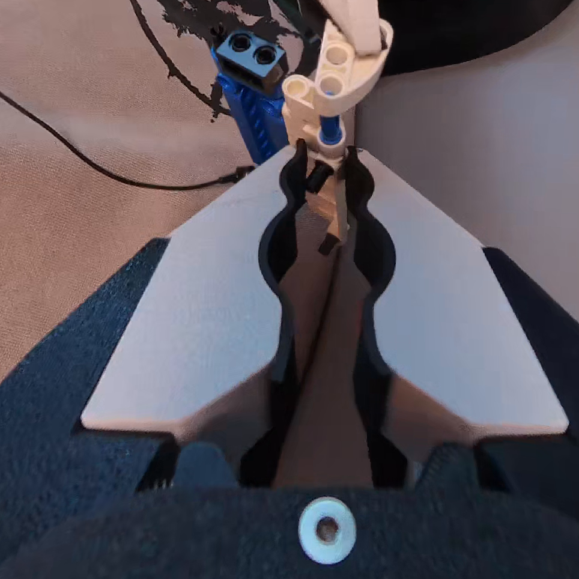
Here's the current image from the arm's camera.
**Question:** I'm trying to tell which is farther from the camera, the point at (496, 0) or the point at (459, 372).
A. the point at (496, 0)
B. the point at (459, 372)
**Answer:** A. the point at (496, 0)

**Question:** From the camera, how far is the point at (286, 441)?
A. 22.1 centimeters
B. 12.0 centimeters
**Answer:** A. 22.1 centimeters

**Question:** Tell me the distance from the viewpoint to the point at (182, 208).
A. 22.7 centimeters
B. 7.2 centimeters
C. 12.8 centimeters
D. 4.1 centimeters
**Answer:** A. 22.7 centimeters

**Question:** which is nearer, the point at (428, 33) or the point at (378, 186)
A. the point at (428, 33)
B. the point at (378, 186)
**Answer:** B. the point at (378, 186)

